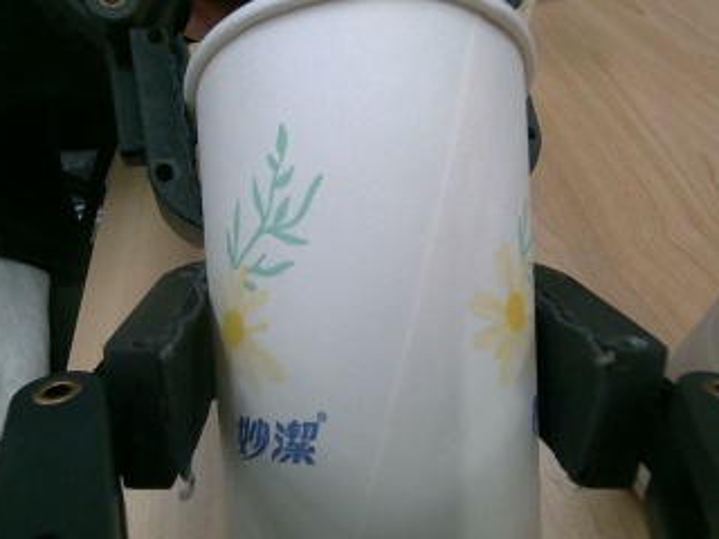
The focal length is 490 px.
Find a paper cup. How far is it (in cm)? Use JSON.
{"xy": [356, 97], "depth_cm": 7.2}
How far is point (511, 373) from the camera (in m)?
0.08
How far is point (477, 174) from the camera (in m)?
0.07
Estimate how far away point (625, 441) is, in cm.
7.0
